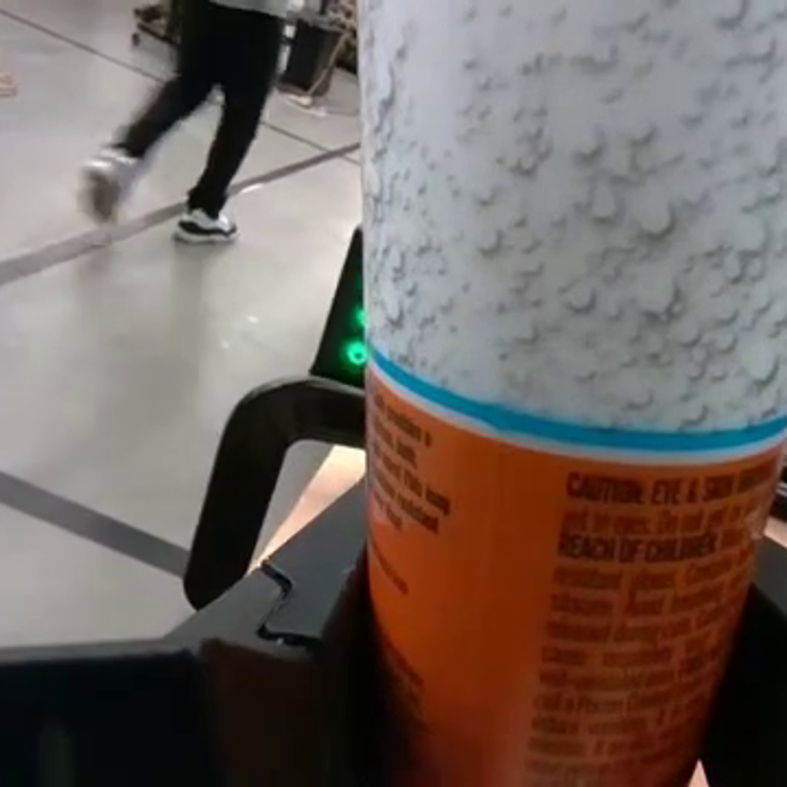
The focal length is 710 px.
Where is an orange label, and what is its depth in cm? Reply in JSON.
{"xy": [558, 565], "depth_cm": 6.0}
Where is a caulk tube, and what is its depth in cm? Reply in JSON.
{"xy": [617, 143], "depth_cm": 5.0}
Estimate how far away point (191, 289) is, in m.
2.24
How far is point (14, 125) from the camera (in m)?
2.83
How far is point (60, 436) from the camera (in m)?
1.48
